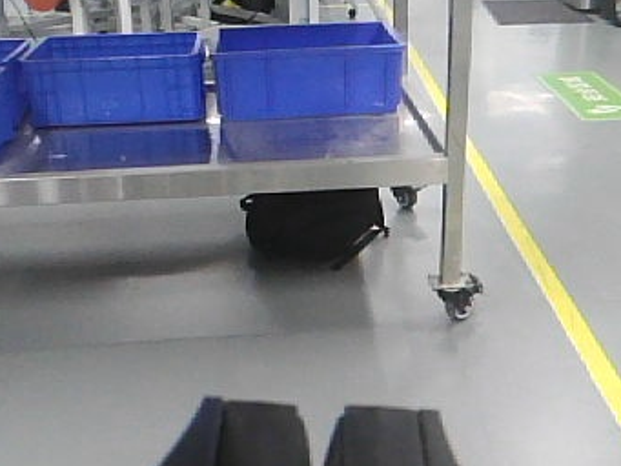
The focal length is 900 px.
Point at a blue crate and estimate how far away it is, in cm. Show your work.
Pixel: (301, 71)
Edges: (218, 74), (403, 66)
Size in the image = √((403 - 218)² + (74 - 66)²) = 185 px
Real size ≈ 43.6 cm
Depth = focal length × real size / size in the image = 900 × 43.6 / 185 = 212.1 cm
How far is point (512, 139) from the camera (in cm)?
317.4
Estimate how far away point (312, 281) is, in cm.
218.5
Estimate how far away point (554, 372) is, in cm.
179.9
